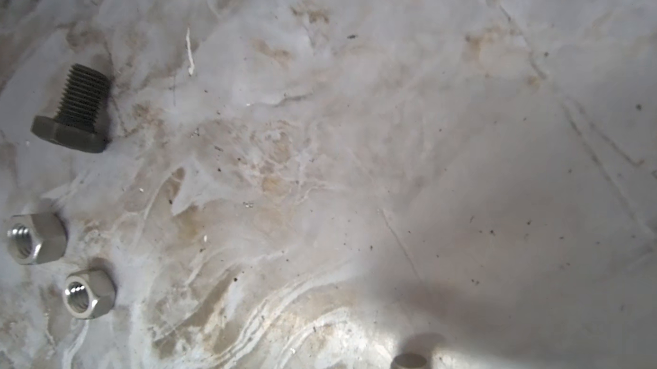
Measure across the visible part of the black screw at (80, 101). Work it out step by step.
True size ≈ 3.4 cm
Edge pixels: (65, 146), (91, 69)
Size in pixels = √((91 - 65)² + (146 - 69)²) = 81 px
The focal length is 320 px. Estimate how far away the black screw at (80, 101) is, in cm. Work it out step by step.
Depth = focal length × true size / size in pixels = 320 × 3.4 / 81 = 13.4 cm
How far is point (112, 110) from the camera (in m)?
0.151
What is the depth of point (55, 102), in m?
0.159
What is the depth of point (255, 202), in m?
0.138
